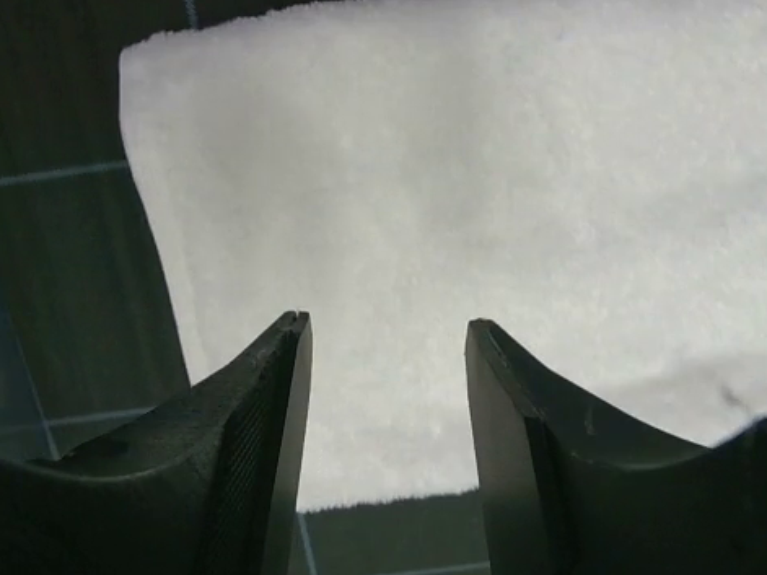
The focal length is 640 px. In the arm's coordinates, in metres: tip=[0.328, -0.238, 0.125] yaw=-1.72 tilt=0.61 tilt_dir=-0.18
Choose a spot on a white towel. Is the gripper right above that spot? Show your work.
White towel: at (652, 168)
Spot straight below the gripper: (385, 244)
Offset right in the picture ≈ 0.094 m
Offset up in the picture ≈ 0.026 m
Picture right, in the arm's axes = (cos(yaw), sin(yaw)) = (cos(-1.72), sin(-1.72)) = (-0.149, -0.989)
Picture up, in the arm's axes = (-sin(yaw), cos(yaw)) = (0.989, -0.149)
Move = offset right × picture right + offset up × picture up = 0.094 × (-0.149, -0.989) + 0.026 × (0.989, -0.149) = (0.012, -0.097) m
Goal = tip + move = (0.328, -0.238) + (0.012, -0.097) = (0.340, -0.335) m
Length of the move = √(0.012² + (-0.097)²) = 0.098 m
Lined up (within 0.02 m)? 0.098 ≥ 0.02, so no
